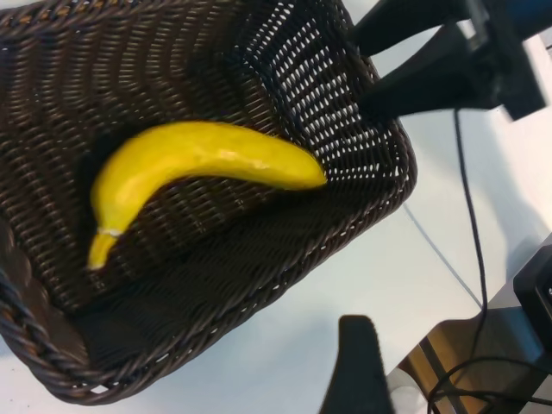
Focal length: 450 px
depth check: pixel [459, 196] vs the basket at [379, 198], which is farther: pixel [459, 196]
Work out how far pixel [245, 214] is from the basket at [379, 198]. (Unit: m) 0.111
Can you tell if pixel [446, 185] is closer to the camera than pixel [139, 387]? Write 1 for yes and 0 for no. 0
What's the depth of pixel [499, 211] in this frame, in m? 0.535
